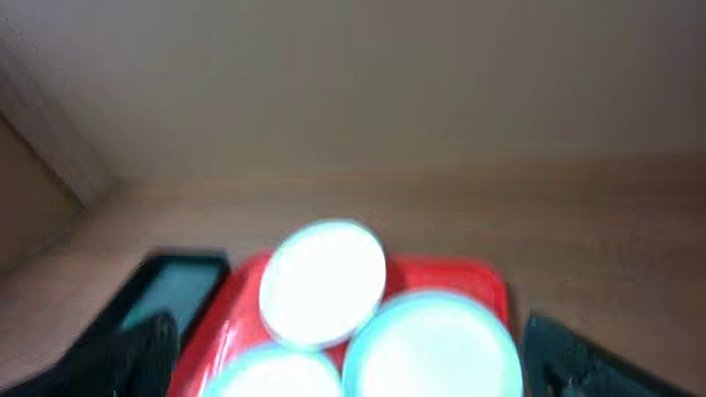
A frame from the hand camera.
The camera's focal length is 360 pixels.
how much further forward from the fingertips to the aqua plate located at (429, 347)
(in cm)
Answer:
23.1 cm
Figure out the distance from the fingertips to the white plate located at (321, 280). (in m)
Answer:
0.444 m
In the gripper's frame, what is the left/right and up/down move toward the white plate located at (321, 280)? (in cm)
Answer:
4.4 cm to the left, 26.0 cm down
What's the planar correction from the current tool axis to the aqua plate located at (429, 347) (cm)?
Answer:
9.1 cm to the right, 25.8 cm down
